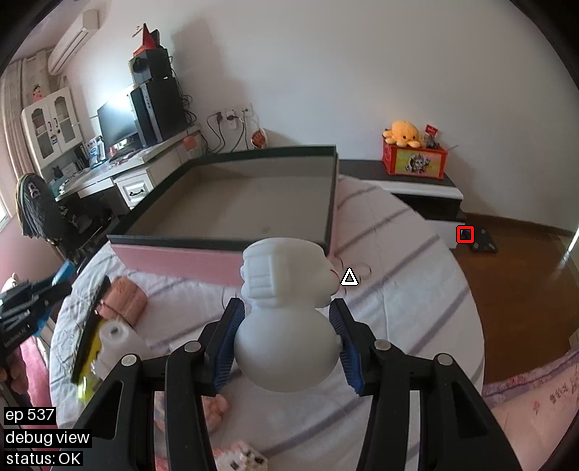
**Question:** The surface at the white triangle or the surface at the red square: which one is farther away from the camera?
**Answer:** surface at the red square

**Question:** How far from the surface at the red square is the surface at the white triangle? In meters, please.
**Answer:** 1.467

